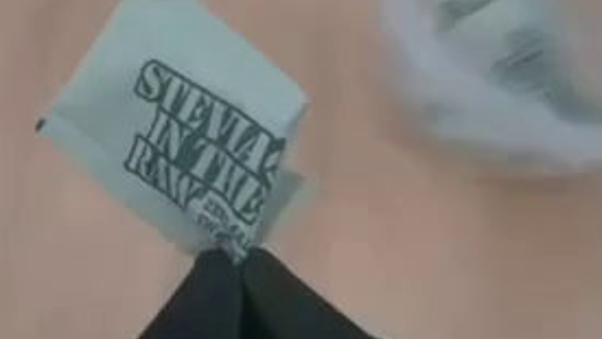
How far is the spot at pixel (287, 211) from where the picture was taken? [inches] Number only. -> 8.5
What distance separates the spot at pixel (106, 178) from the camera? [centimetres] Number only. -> 11.0
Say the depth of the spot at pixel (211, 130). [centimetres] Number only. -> 10.6
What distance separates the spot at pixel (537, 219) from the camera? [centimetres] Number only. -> 23.3
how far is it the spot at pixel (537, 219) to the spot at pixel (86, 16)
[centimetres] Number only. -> 15.6
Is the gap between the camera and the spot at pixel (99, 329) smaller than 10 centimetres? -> nope
